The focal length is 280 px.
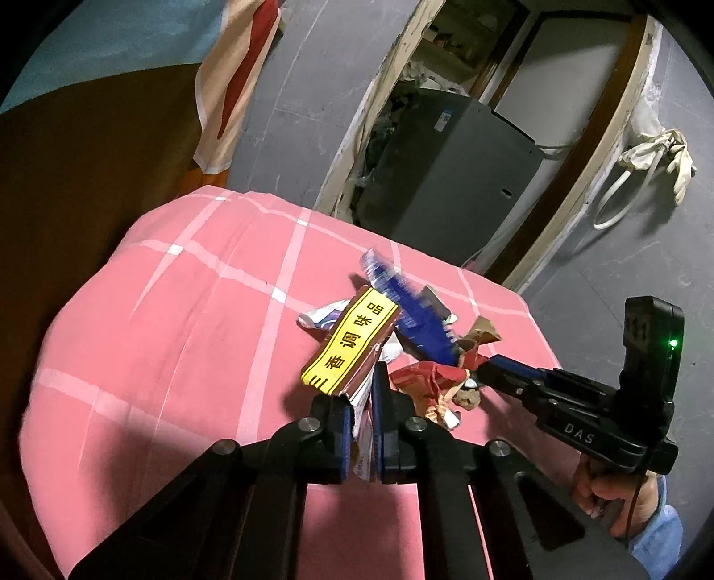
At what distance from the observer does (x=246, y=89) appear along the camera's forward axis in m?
0.279

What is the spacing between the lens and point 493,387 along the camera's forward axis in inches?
7.05

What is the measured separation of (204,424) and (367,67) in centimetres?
58.9

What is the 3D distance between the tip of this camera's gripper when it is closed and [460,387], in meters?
0.099

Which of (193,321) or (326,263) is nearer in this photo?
(193,321)

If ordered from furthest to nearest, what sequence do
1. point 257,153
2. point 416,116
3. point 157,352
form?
point 416,116 → point 257,153 → point 157,352

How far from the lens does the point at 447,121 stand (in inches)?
32.47

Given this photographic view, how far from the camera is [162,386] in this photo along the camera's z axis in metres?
0.088

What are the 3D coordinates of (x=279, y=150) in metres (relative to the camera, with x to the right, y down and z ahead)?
(-0.163, -0.310, 0.487)

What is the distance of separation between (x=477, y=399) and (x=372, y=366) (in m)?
0.126

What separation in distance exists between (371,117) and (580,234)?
2.645 ft

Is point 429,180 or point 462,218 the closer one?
point 429,180

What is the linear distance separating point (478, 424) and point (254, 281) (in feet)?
0.603

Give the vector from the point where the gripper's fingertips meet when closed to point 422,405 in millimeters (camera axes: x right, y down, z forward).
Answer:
(36, 25, 15)

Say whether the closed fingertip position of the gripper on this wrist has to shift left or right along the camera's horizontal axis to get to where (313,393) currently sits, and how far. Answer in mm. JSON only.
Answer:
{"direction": "left", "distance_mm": 24}

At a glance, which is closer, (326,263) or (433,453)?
(433,453)

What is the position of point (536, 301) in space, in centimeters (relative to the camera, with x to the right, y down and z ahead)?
(68.2, 0.4, 89.2)

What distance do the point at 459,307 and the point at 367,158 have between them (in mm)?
1379

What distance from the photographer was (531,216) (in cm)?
81.9

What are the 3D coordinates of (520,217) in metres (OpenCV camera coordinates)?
(0.728, -0.373, 1.039)

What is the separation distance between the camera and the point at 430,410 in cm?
14.0

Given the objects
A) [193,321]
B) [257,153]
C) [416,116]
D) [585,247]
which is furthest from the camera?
[416,116]

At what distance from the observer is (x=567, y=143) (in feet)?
2.593

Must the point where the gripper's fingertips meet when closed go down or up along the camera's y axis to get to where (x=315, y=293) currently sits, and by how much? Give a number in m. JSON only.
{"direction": "up", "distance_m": 0.039}

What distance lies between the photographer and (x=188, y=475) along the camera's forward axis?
0.047 m

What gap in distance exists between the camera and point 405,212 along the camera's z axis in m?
1.029

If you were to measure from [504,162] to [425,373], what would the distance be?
1.121m
